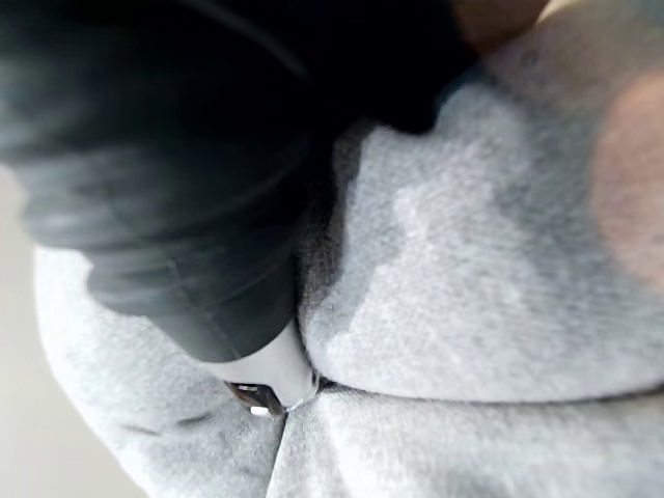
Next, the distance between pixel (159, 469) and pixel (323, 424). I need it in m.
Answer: Around 0.056 metres.
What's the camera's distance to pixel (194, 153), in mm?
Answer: It's about 46 millimetres away.
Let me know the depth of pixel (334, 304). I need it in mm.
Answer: Somewhere near 65 millimetres.
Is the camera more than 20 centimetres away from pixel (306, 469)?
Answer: No.
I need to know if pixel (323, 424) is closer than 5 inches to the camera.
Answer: Yes.
